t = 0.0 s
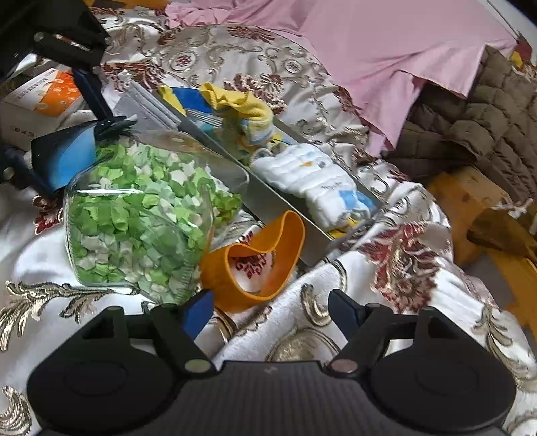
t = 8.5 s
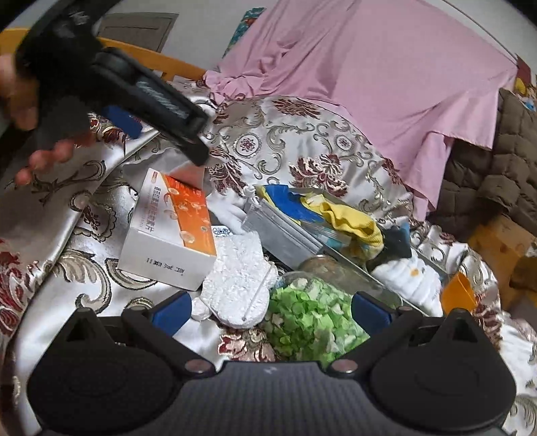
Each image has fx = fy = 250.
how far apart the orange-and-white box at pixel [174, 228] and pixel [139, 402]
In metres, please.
0.171
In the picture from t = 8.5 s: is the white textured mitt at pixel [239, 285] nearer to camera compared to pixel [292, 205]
Yes
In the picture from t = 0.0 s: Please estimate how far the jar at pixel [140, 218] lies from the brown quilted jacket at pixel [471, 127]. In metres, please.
0.695
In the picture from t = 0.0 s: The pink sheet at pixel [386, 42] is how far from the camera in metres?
0.773
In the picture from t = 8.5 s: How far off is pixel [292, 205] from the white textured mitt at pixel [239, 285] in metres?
0.312
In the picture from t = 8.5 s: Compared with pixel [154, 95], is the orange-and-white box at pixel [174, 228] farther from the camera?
Yes
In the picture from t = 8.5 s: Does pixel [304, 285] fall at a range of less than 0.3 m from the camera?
Yes
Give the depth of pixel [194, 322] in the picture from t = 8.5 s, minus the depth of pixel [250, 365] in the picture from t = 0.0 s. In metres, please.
0.127
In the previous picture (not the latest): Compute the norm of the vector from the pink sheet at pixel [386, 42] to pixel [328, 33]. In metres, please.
0.249
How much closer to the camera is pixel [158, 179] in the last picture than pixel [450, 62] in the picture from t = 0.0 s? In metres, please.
0.269
